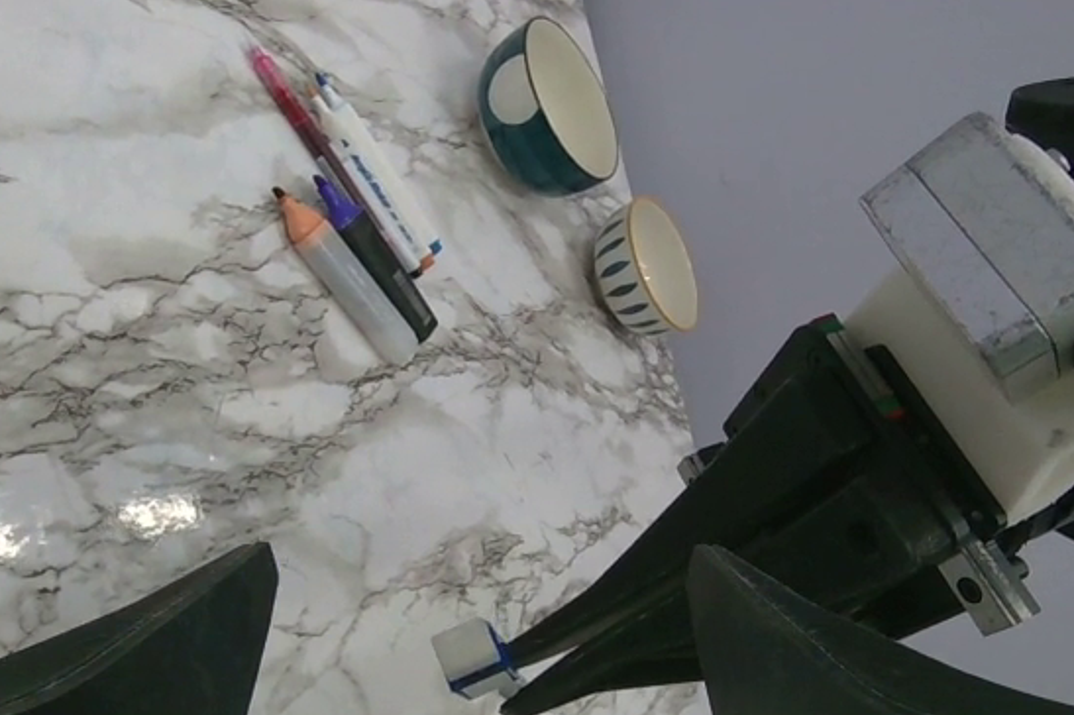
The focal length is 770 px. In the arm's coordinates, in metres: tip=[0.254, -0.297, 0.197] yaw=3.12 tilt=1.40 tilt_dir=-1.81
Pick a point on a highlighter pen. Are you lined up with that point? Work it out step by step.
Highlighter pen: at (348, 220)
Where the gripper would land, going straight down: (60, 666)
Gap right in the picture ≈ 0.077 m
Gap up in the picture ≈ 0.228 m
Picture right, in the arm's axes = (cos(yaw), sin(yaw)) = (cos(3.12), sin(3.12)) = (-1.000, 0.022)
Picture up, in the arm's axes = (-sin(yaw), cos(yaw)) = (-0.022, -1.000)
Move = gap right × picture right + gap up × picture up = 0.077 × (-1.000, 0.022) + 0.228 × (-0.022, -1.000) = (-0.082, -0.226) m
Goal = tip + move = (0.254, -0.297) + (-0.082, -0.226) = (0.172, -0.523) m
Distance to move = √((-0.082)² + (-0.226)²) = 0.240 m
Lined up (within 0.02 m)? 0.240 ≥ 0.02, so no
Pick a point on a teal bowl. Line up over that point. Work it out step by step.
Teal bowl: at (544, 116)
Where the gripper would land, going straight down: (60, 666)
Gap right in the picture ≈ 0.178 m
Gap up in the picture ≈ 0.355 m
Picture right, in the arm's axes = (cos(yaw), sin(yaw)) = (cos(3.12), sin(3.12)) = (-1.000, 0.022)
Picture up, in the arm's axes = (-sin(yaw), cos(yaw)) = (-0.022, -1.000)
Move = gap right × picture right + gap up × picture up = 0.178 × (-1.000, 0.022) + 0.355 × (-0.022, -1.000) = (-0.186, -0.351) m
Goal = tip + move = (0.254, -0.297) + (-0.186, -0.351) = (0.068, -0.648) m
Distance to move = √((-0.186)² + (-0.351)²) = 0.397 m
Lined up already (within 0.02 m)? 0.397 ≥ 0.02, so no
